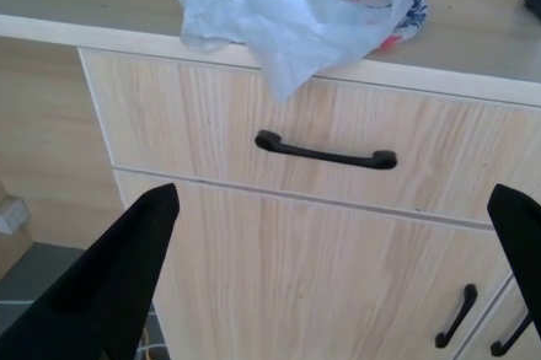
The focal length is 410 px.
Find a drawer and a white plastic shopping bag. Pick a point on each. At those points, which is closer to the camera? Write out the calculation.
Drawer: pixel (186, 112), depth ≈ 36.4 cm
White plastic shopping bag: pixel (309, 26), depth ≈ 27.6 cm
Comparison: 27.6 < 36.4
Closer to the camera: white plastic shopping bag
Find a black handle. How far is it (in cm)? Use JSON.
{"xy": [383, 161], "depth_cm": 35.5}
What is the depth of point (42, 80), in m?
0.896
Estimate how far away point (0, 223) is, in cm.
115.3
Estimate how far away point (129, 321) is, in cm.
9.6
